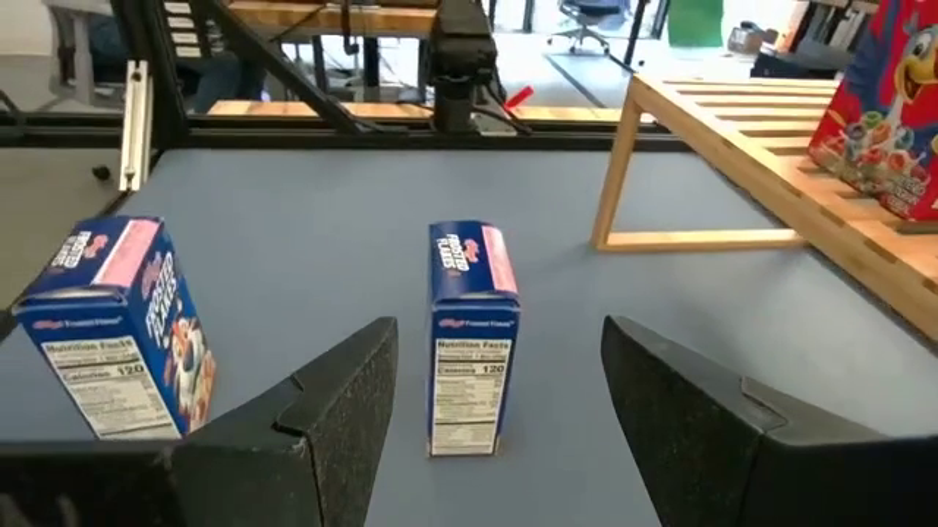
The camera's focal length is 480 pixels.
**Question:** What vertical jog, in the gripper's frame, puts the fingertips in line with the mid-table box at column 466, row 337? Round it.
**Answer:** 6 centimeters down

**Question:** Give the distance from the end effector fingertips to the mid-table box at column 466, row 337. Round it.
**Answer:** 12 centimeters

